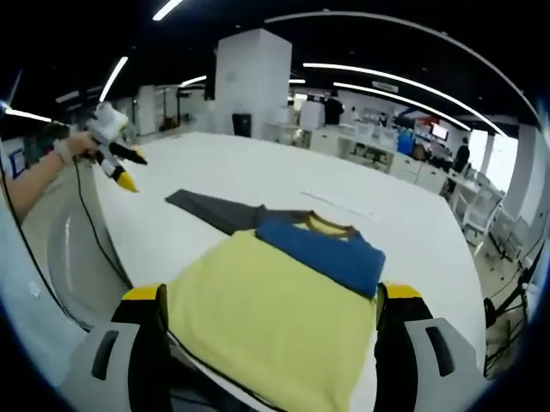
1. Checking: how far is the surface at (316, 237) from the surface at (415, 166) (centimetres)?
219.4 centimetres
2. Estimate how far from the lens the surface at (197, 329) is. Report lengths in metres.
0.219 metres
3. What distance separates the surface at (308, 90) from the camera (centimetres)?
557.0 centimetres
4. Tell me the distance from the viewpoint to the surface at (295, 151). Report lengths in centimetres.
115.2 centimetres
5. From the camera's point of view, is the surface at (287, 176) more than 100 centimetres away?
No
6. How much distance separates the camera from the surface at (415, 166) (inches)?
67.3 inches
